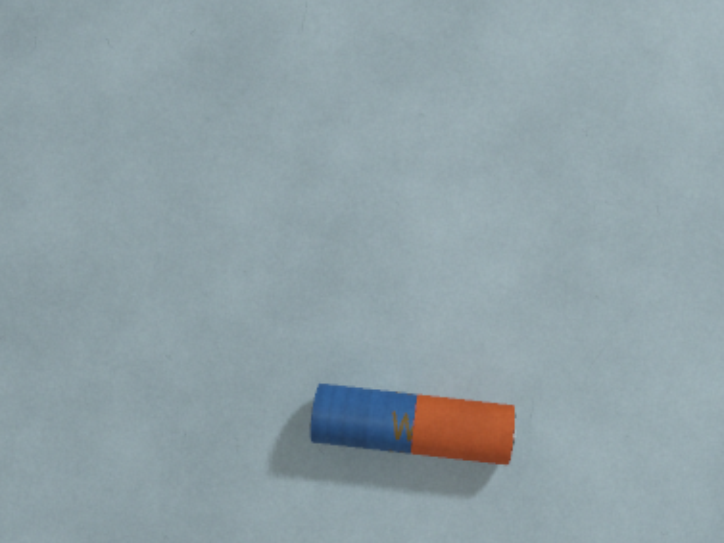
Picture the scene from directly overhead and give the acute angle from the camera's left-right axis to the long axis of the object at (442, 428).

Roughly 7 deg.

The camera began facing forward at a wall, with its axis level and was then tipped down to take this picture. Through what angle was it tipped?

Roughly 79 deg.

